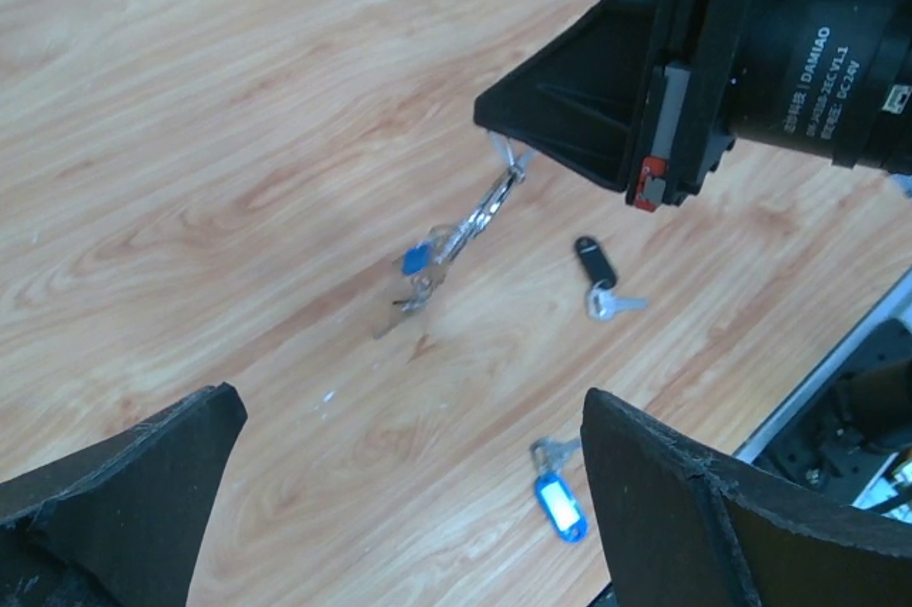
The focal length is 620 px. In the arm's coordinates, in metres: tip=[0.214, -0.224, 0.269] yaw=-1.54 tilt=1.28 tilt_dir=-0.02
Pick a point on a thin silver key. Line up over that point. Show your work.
Thin silver key: pixel (604, 304)
Spot straight below the gripper: (322, 509)
Error right in the image ≈ 0.207 m
Error up in the image ≈ 0.161 m
Image right, in the arm's axes = (cos(yaw), sin(yaw)) = (cos(-1.54), sin(-1.54)) = (0.031, -1.000)
Image up, in the arm's axes = (-sin(yaw), cos(yaw)) = (1.000, 0.031)
Move = error right * image right + error up * image up = 0.207 * (0.031, -1.000) + 0.161 * (1.000, 0.031) = (0.167, -0.202) m
Goal = tip + move = (0.214, -0.224) + (0.167, -0.202) = (0.381, -0.426) m
Length of the move = sqrt(0.167^2 + (-0.202)^2) = 0.262 m
Lined up before moving (within 0.02 m)? 0.262 >= 0.02, so no
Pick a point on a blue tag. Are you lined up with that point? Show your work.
Blue tag: pixel (555, 493)
Spot straight below the gripper: (322, 509)
Error right in the image ≈ 0.156 m
Error up in the image ≈ 0.015 m
Image right, in the arm's axes = (cos(yaw), sin(yaw)) = (cos(-1.54), sin(-1.54)) = (0.031, -1.000)
Image up, in the arm's axes = (-sin(yaw), cos(yaw)) = (1.000, 0.031)
Move = error right * image right + error up * image up = 0.156 * (0.031, -1.000) + 0.015 * (1.000, 0.031) = (0.020, -0.156) m
Goal = tip + move = (0.214, -0.224) + (0.020, -0.156) = (0.234, -0.380) m
Length of the move = sqrt(0.020^2 + (-0.156)^2) = 0.157 m
Lined up (within 0.02 m)? 0.157 >= 0.02, so no
